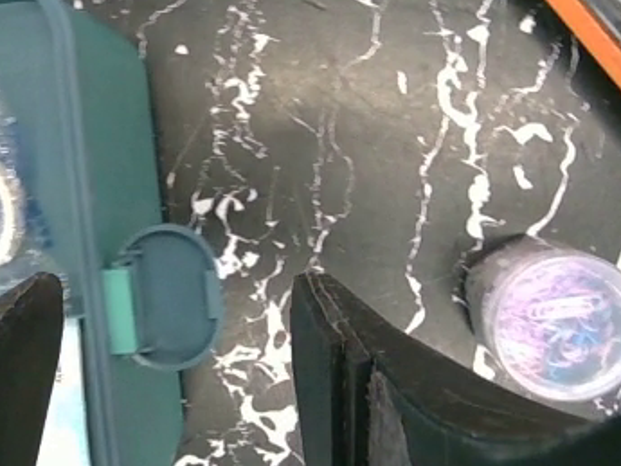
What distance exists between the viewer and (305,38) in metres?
0.32

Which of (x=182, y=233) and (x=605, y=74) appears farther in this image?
(x=605, y=74)

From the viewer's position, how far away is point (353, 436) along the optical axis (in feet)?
0.30

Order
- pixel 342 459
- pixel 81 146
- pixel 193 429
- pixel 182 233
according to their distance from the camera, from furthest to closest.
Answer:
1. pixel 193 429
2. pixel 182 233
3. pixel 81 146
4. pixel 342 459

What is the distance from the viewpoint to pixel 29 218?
22.3 cm

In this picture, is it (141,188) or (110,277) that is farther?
(141,188)

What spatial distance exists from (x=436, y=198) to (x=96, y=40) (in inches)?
6.88

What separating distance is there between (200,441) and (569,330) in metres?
0.18

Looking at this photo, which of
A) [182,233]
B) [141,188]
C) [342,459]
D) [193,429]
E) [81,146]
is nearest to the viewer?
[342,459]

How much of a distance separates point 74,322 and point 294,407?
0.15m

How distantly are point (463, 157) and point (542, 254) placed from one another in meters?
0.06

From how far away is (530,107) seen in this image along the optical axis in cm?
32.9

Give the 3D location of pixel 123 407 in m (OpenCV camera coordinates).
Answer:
(-0.061, 0.057, 0.225)

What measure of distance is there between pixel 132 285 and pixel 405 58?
175 mm

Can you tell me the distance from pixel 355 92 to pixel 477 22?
6.1 cm

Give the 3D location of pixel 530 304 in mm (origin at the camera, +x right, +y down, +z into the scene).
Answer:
(85, 28, 292)

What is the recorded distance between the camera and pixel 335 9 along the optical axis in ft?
1.05

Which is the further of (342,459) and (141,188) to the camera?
(141,188)

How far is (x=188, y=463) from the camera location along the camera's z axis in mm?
354

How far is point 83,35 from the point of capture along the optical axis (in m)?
0.21

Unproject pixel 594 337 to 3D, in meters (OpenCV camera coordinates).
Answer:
(0.109, 0.040, 0.294)

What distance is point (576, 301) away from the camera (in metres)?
0.29

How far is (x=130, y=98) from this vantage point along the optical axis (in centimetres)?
28.0
